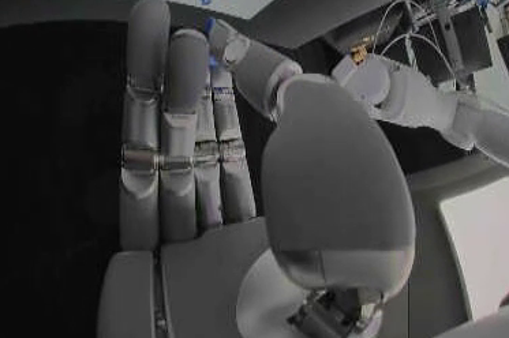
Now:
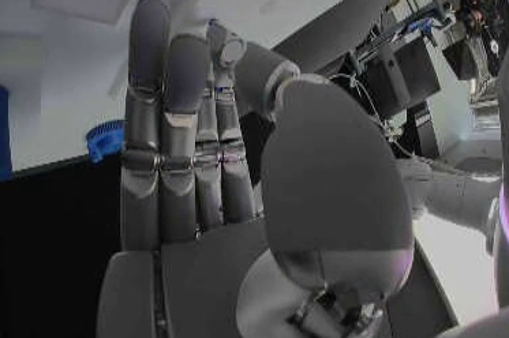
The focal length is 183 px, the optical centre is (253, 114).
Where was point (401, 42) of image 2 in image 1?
[458, 9]
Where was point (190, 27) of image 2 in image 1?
out of view
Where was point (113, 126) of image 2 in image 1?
out of view
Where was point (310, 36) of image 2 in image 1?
out of view
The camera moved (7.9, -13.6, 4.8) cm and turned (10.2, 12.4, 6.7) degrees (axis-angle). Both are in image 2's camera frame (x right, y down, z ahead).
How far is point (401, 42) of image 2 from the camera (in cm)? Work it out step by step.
In image 1: (458, 9)
Lens distortion: too large to triangulate
Depth by eye ≈ 86.9 cm
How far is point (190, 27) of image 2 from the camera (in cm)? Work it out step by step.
In image 1: out of view, so can't triangulate
Depth by eye ≈ 12.4 cm
